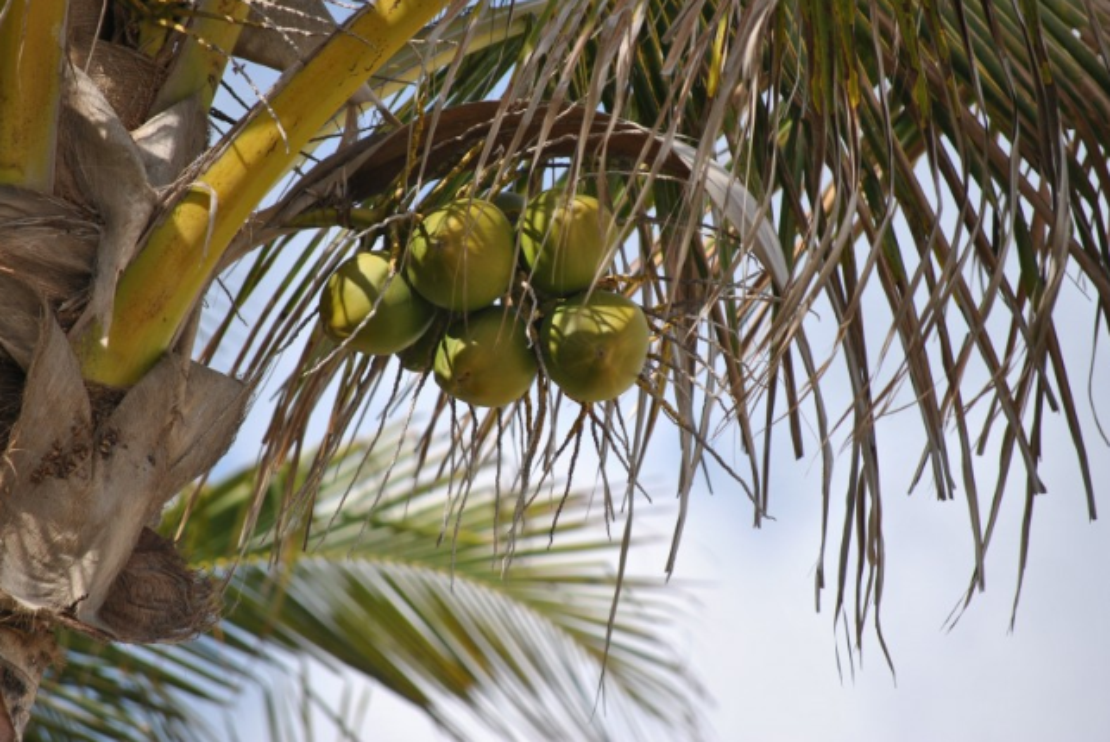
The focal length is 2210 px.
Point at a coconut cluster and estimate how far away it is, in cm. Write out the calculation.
Position in the image: (482, 304)
Endpoints: (323, 294), (641, 311)
Apparent size = √((641 - 323)² + (311 - 294)²) = 318 px
Actual size ≈ 58.6 cm
Distance = focal length × actual size / apparent size = 2210 × 58.6 / 318 = 407.3 cm
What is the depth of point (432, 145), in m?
4.380
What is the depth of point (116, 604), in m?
4.094
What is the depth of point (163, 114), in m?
4.293
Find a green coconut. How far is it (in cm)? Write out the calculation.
Position in the image: (375, 304)
Endpoints: (327, 283), (423, 332)
Apparent size = √((423 - 327)² + (332 - 283)²) = 108 px
Actual size ≈ 20.1 cm
Distance = focal length × actual size / apparent size = 2210 × 20.1 / 108 = 411.3 cm
